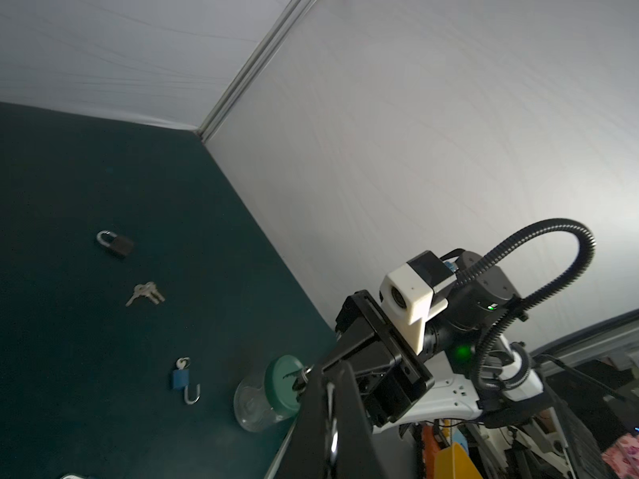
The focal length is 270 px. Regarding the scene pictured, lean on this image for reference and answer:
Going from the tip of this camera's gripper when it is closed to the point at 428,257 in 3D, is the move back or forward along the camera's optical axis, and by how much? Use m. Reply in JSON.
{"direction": "forward", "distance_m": 0.108}

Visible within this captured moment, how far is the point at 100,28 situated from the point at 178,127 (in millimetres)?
311

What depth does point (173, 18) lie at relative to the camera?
519 mm

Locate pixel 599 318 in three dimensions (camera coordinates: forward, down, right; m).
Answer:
(0.590, 0.165, 0.625)

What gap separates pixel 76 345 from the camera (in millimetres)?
363

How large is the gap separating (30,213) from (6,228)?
0.035 metres

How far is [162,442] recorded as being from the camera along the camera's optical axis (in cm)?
37.6

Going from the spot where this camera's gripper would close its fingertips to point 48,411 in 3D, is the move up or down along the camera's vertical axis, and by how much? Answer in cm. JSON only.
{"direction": "down", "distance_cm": 13.4}

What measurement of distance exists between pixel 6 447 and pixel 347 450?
1.363 feet

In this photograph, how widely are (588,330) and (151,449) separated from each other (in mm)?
863

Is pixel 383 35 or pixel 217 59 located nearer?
pixel 383 35

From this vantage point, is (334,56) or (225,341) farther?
(334,56)

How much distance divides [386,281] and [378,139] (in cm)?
54.7

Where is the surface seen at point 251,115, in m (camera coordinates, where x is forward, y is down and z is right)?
(0.799, -0.348, -0.203)

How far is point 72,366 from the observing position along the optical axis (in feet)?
1.147

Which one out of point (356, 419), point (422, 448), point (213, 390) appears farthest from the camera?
point (422, 448)

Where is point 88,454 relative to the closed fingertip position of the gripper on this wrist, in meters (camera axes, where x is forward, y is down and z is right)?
(0.226, 0.182, -0.265)

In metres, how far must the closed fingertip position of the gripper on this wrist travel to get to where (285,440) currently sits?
0.512

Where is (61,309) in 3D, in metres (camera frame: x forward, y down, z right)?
(0.370, 0.087, -0.344)

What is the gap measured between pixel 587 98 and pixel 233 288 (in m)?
0.816

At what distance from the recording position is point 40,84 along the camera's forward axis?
475 millimetres

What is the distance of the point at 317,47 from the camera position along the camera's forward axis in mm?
688

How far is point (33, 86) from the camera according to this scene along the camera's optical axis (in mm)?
469

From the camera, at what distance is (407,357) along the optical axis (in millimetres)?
242

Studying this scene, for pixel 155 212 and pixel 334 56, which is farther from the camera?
pixel 334 56

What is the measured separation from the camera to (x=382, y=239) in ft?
2.386

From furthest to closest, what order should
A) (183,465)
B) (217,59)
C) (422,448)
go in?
(422,448)
(217,59)
(183,465)
